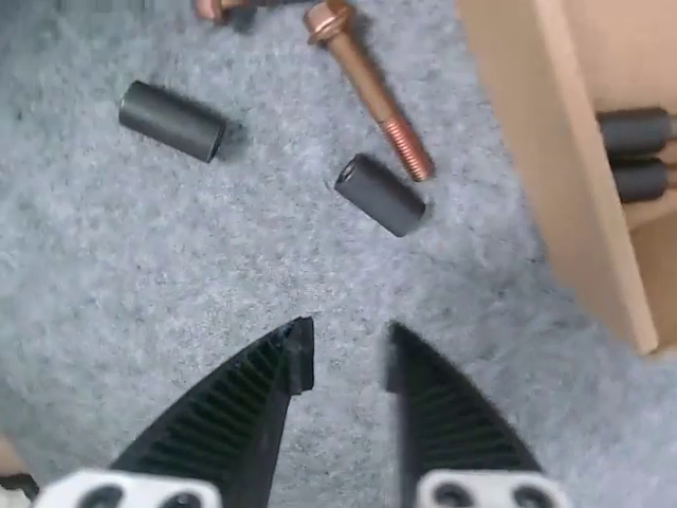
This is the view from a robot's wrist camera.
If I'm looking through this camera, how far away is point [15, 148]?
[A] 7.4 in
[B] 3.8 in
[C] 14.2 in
A

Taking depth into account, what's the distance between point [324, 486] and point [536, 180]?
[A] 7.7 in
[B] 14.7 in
A

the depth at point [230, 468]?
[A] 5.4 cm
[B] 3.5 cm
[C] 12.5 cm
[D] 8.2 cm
D

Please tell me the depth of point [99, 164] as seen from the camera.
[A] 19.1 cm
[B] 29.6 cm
A

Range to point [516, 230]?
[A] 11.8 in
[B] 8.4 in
B

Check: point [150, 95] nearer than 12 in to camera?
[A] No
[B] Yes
B

